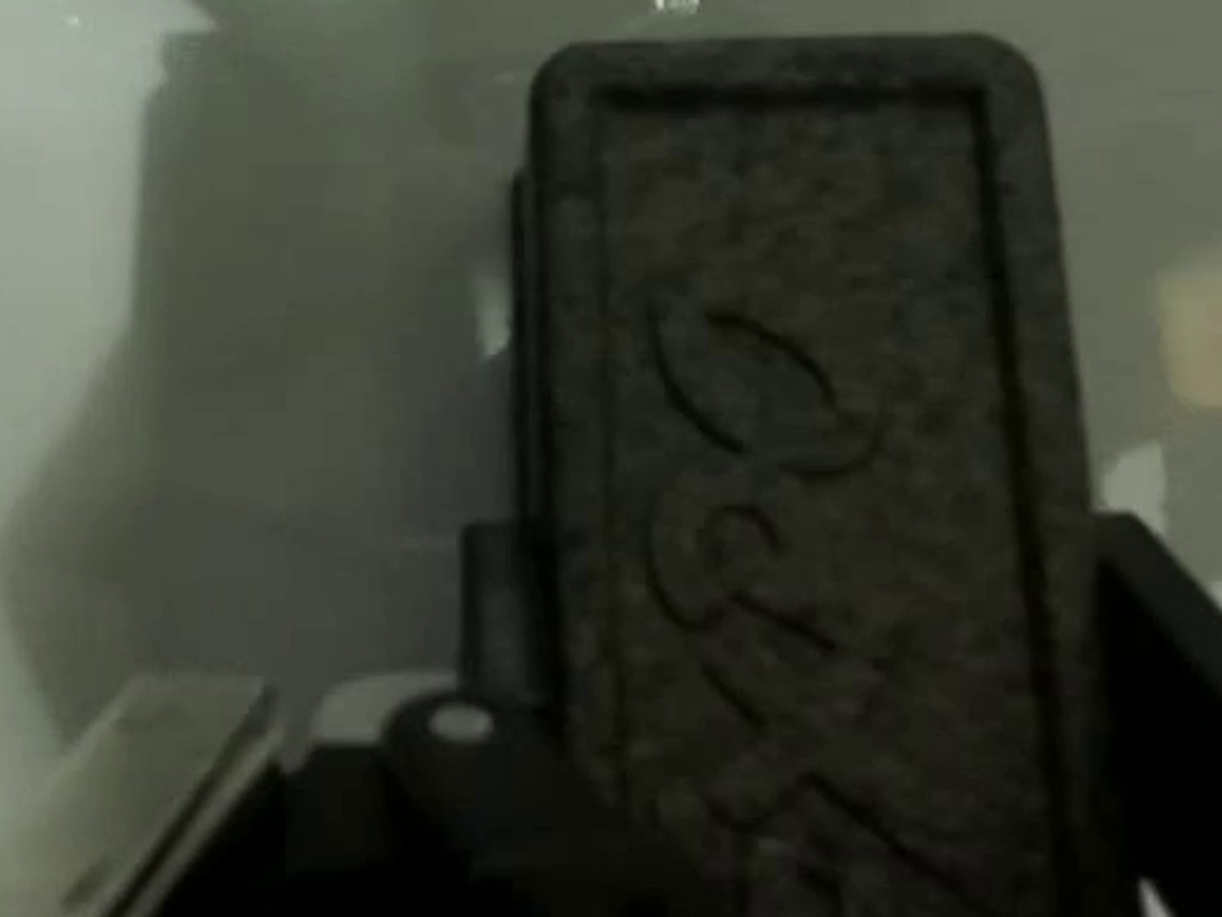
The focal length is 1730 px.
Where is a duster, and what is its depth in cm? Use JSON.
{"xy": [823, 376], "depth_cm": 15.7}
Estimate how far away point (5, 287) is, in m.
0.191
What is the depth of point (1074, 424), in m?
0.157
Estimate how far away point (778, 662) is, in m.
0.148
